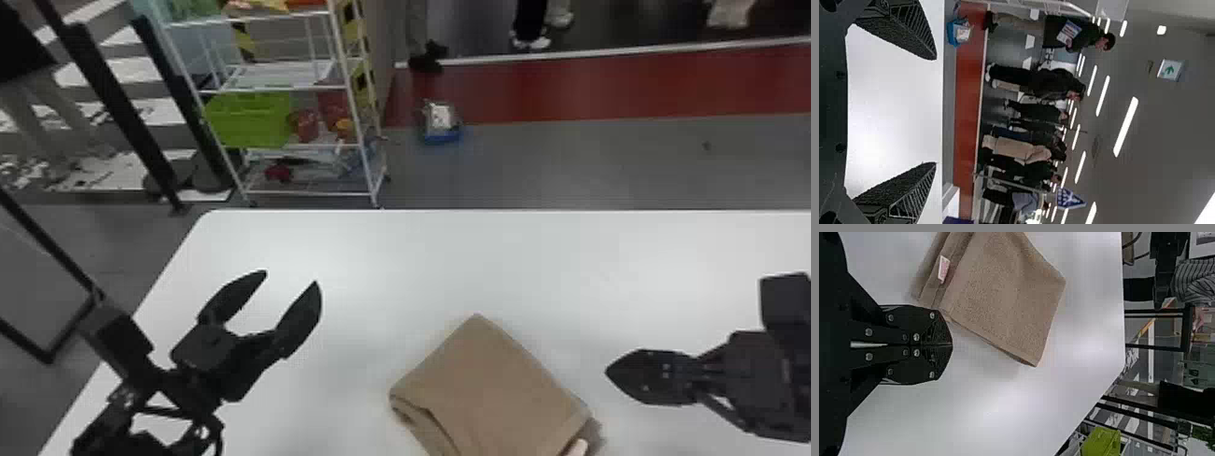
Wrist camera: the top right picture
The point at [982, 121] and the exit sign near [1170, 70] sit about 3.0 m from each other.
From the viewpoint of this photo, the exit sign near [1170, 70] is 2.7 m away.
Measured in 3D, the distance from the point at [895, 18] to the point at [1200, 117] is 3.0 m.
